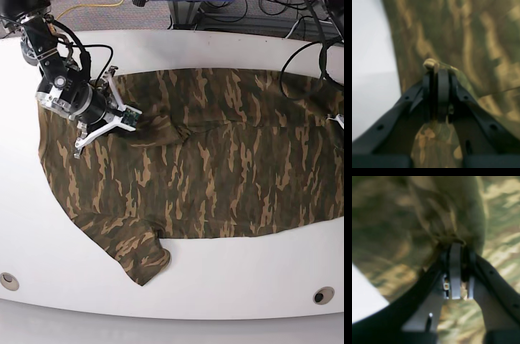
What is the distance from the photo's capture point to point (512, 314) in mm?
48

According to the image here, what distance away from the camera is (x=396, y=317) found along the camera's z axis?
0.055m

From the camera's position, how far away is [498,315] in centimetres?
5.8

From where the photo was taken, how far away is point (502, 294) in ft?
0.193

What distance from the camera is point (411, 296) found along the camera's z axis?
2.61 inches

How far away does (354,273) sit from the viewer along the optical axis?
0.148 m

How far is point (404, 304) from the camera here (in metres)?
0.062

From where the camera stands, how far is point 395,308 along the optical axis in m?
0.060

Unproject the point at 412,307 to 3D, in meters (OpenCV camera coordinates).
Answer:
(-0.010, 0.021, 0.059)

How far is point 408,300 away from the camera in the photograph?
6.4cm
